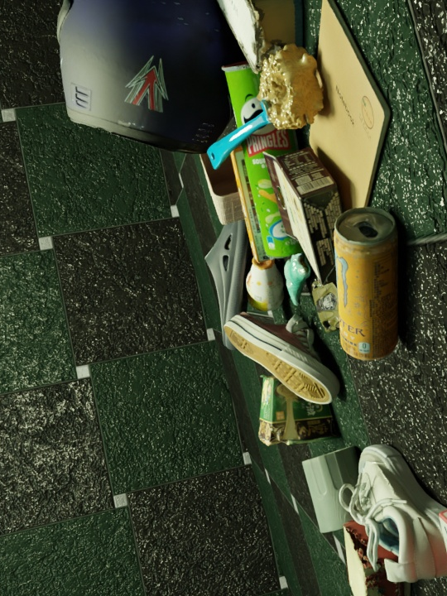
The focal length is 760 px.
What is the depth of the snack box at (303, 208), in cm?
82.8
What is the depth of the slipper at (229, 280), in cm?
129.3
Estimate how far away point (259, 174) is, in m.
0.885
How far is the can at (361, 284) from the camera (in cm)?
71.6
